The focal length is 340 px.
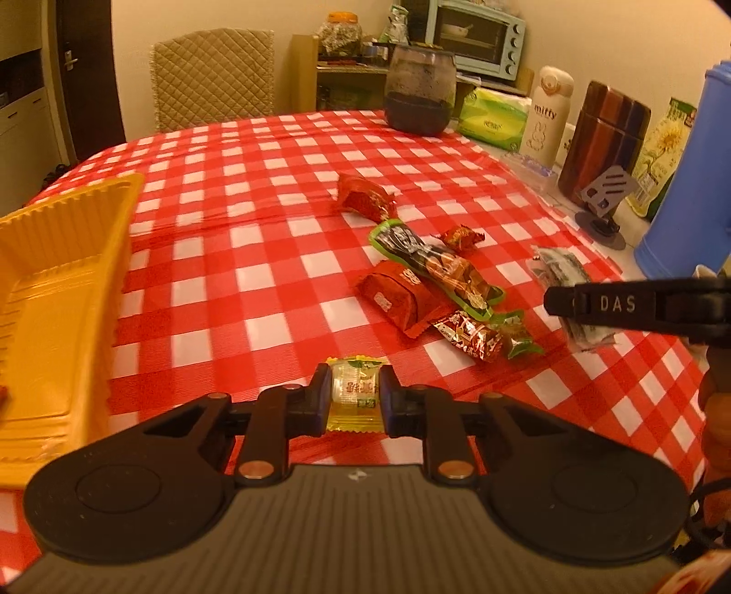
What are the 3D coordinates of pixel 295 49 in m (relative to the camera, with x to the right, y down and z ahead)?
(-0.223, -0.880, 1.013)

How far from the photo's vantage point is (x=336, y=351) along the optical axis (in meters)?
0.217

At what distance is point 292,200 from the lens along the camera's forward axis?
0.343 m

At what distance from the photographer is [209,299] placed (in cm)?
23.8

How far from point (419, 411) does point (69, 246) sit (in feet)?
1.120

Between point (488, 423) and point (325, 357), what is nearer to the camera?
point (488, 423)

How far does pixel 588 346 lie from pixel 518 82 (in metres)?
1.414

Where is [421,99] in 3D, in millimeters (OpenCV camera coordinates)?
(109, -315, 498)

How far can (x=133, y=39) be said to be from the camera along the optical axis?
0.825m

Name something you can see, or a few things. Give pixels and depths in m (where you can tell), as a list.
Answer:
- miffy bottle [548,114]: 0.428 m
- yellow tray [60,292]
- small yellow candy [355,397]: 0.138 m
- toaster oven [475,34]: 0.991 m
- red checked cloth [256,219]: 0.314 m

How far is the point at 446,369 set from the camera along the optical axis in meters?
0.211

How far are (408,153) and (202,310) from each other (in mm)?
380

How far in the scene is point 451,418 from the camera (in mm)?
81

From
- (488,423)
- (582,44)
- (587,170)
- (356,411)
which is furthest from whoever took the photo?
(582,44)

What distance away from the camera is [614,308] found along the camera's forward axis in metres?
0.110

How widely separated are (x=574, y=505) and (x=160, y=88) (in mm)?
1264

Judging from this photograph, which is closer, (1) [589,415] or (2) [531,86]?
(1) [589,415]

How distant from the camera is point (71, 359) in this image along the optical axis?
0.181 m
